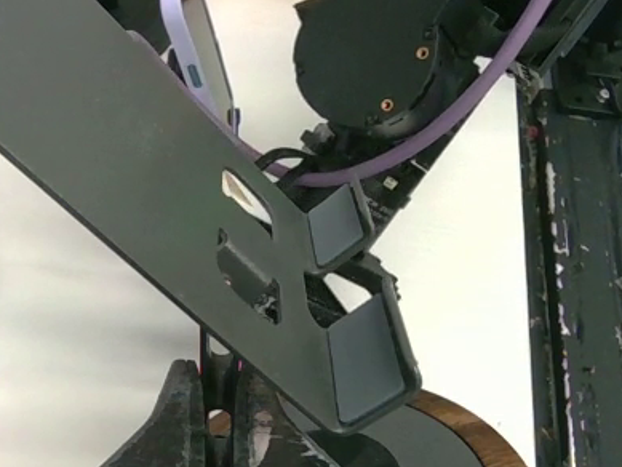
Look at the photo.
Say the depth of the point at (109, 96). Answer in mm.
103 mm.
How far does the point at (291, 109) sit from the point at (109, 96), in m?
0.471 m.
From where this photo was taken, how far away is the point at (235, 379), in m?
0.125 m.
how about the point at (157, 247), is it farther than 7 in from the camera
No.
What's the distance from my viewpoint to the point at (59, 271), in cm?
46.8 cm.
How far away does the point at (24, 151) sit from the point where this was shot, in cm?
7.7 cm.
